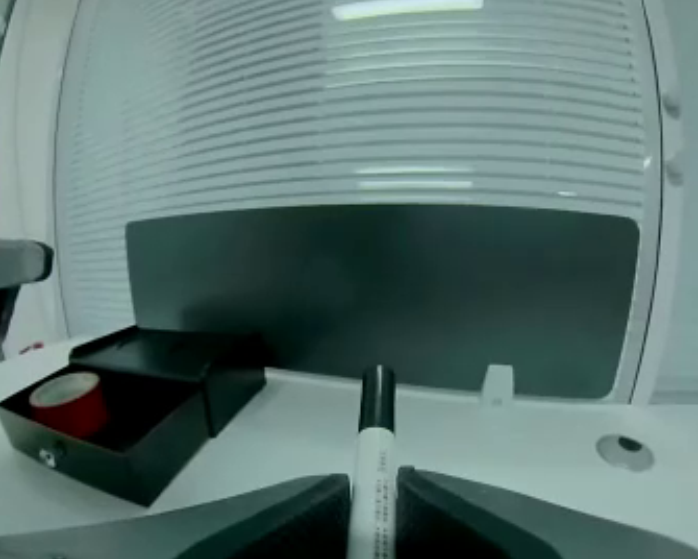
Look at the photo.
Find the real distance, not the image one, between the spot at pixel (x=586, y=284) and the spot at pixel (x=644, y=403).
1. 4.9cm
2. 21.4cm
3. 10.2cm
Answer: 2
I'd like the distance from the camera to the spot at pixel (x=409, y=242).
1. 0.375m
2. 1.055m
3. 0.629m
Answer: 1
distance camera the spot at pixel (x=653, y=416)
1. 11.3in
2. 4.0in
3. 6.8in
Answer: 1
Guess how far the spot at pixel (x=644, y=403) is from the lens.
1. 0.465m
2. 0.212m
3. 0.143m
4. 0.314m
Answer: 4
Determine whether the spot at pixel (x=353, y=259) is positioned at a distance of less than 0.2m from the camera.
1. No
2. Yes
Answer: 1
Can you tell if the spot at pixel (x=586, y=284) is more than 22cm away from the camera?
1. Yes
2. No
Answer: 1
